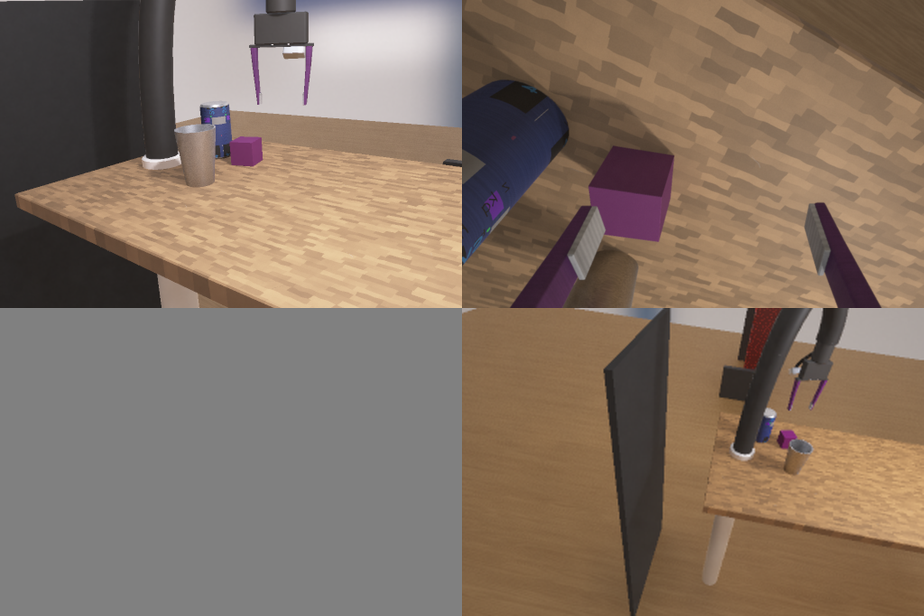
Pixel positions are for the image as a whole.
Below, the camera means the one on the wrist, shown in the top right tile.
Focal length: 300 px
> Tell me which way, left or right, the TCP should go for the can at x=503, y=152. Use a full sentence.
Horizontally, the can at x=503, y=152 is offset from the gripper to the left.
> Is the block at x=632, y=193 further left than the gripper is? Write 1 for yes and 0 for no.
1
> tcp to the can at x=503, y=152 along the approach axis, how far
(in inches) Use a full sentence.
In the gripper's forward direction, the gap from the tips to the can at x=503, y=152 measures 2.0 in.
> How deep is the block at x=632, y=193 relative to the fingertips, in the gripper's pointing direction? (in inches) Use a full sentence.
To be level with the block at x=632, y=193, the gripper must still advance 2.5 in.
